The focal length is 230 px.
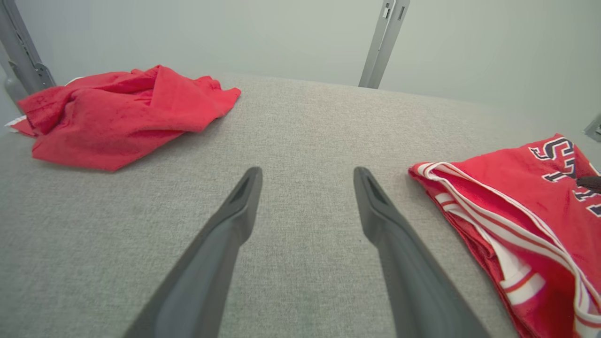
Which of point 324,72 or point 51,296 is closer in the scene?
point 51,296

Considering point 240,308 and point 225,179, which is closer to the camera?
point 240,308

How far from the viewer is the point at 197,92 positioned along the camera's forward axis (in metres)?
0.246

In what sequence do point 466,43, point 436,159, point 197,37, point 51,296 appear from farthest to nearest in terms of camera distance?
point 466,43
point 197,37
point 436,159
point 51,296

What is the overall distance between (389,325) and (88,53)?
0.935m

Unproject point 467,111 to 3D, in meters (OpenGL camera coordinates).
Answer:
(0.324, 0.097, -0.436)

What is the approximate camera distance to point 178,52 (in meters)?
0.662

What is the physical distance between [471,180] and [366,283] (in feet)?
0.466

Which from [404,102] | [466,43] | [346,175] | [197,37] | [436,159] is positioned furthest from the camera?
[466,43]

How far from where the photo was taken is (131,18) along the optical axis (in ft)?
1.950

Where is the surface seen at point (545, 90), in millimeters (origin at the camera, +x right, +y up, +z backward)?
(924, 265, -817)

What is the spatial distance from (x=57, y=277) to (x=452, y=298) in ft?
0.709

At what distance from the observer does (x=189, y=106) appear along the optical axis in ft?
0.749

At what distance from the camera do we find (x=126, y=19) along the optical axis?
1.947 feet

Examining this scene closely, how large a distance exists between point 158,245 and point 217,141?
0.120m

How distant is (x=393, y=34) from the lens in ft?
2.248

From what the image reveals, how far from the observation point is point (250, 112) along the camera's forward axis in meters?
0.302

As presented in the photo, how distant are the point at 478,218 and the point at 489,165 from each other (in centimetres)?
8.4

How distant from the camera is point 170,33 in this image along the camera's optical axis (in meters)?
0.626

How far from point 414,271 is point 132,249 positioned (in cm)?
18.0

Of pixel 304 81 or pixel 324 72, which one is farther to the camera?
pixel 324 72

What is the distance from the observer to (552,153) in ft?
0.801

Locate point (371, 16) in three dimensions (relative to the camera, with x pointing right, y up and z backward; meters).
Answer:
(0.204, 0.415, -0.647)
